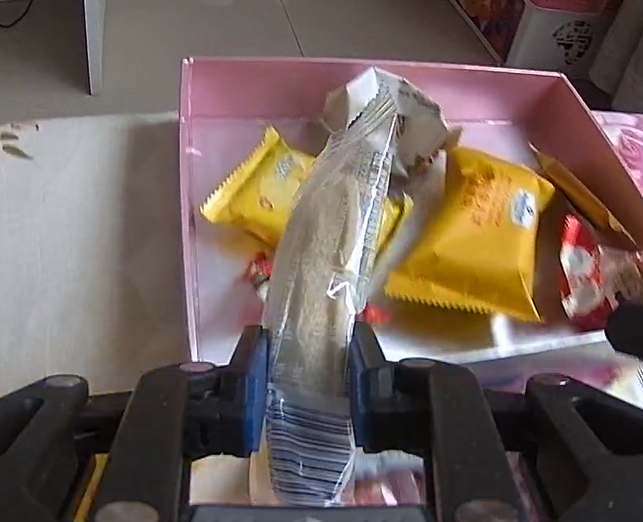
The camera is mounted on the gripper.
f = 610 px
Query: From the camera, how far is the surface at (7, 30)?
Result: 87.1 centimeters
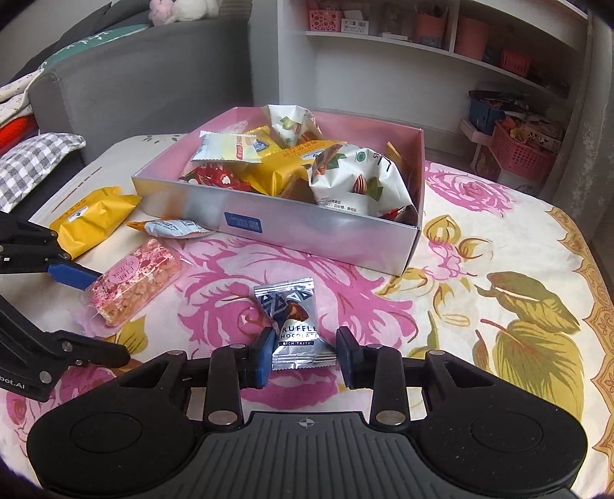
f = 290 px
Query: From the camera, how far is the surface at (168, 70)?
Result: 54.5 centimeters
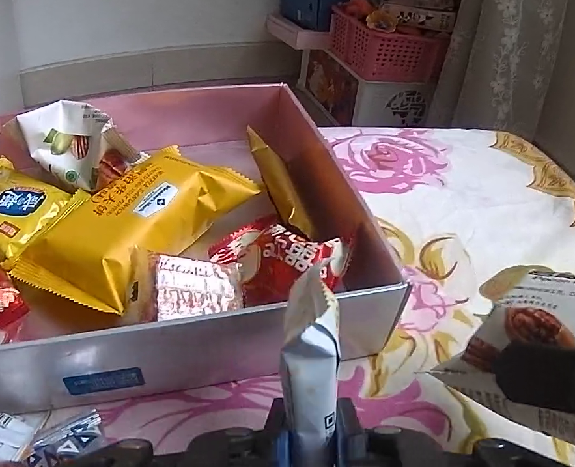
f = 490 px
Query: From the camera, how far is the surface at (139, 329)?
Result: 16.1 centimeters
